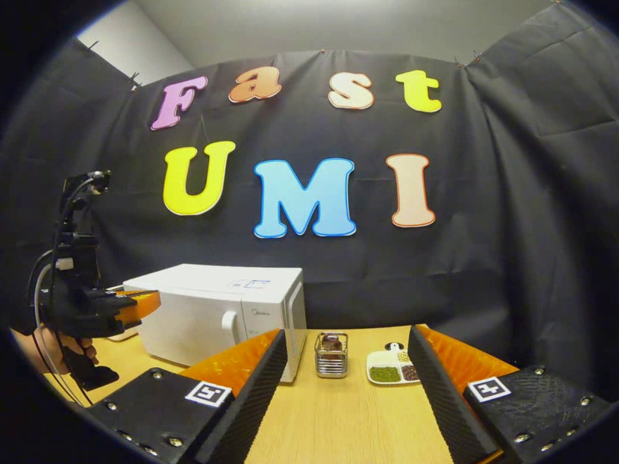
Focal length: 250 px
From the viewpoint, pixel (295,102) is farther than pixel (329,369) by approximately 0.356 metres.
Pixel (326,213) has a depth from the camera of 0.810 metres.
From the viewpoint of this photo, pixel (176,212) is 0.846 metres away.
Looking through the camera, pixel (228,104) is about 0.855 metres away.
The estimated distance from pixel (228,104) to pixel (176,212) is 0.536 metres.
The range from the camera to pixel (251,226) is 0.828 metres.
